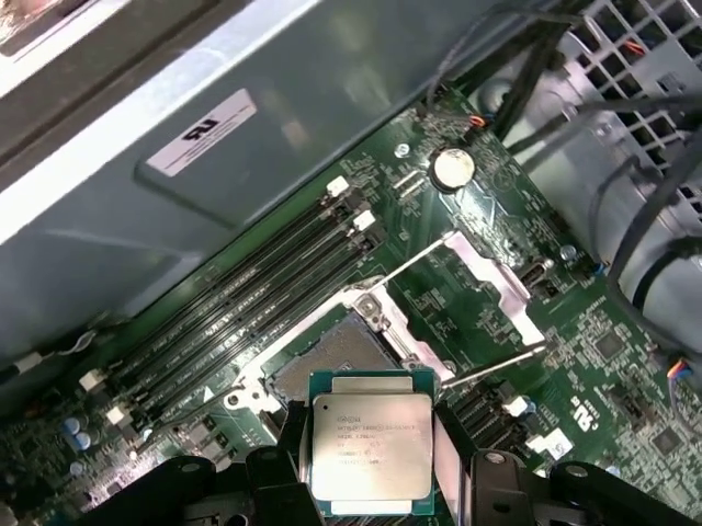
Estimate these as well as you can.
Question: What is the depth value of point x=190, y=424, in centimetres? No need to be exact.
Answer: 22 centimetres

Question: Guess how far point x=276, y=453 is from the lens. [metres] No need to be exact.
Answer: 0.10 metres

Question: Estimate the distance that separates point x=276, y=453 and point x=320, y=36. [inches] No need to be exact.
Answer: 4 inches

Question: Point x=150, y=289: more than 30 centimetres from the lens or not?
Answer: Nope

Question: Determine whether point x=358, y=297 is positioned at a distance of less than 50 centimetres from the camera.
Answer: Yep

